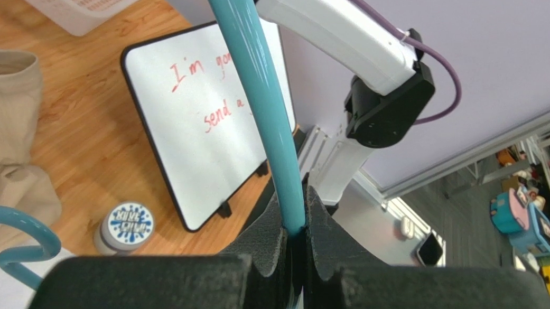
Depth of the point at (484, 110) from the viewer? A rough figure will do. The camera is 29 inches from the point at (484, 110).
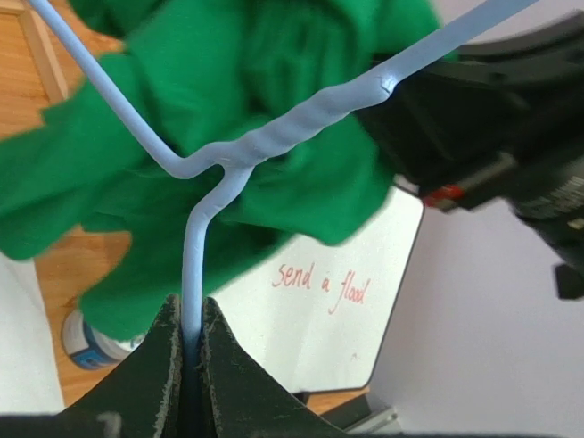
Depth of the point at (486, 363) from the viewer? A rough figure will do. The camera is 35 inches from the point at (486, 363).
